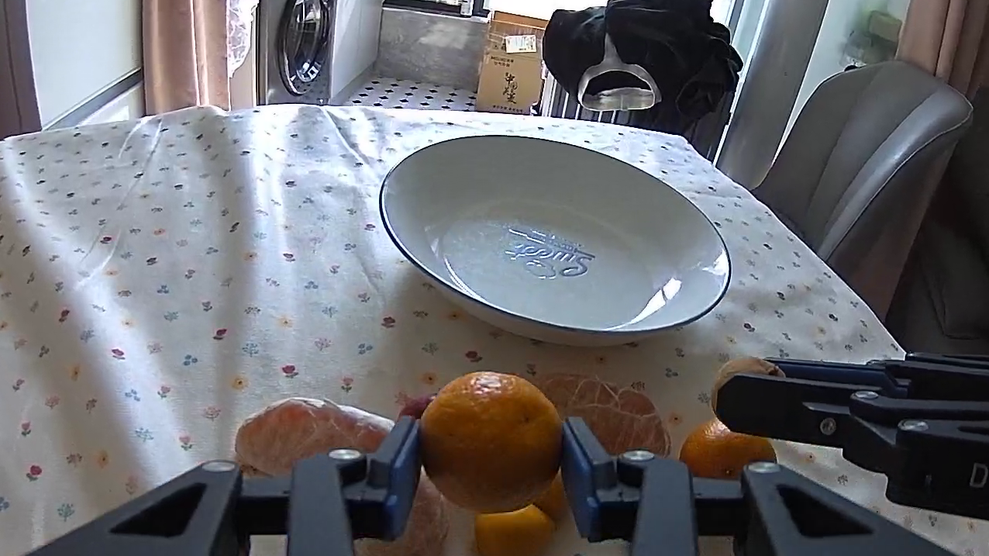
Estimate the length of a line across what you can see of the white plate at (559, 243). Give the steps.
Physical size ≈ 19.9 cm
Edges: (383, 183), (720, 298)
Size in pixels = √((720 - 383)² + (298 - 183)²) = 356 px
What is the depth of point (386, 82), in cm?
269.0
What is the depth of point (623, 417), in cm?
24.2
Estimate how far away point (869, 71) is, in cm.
99.8
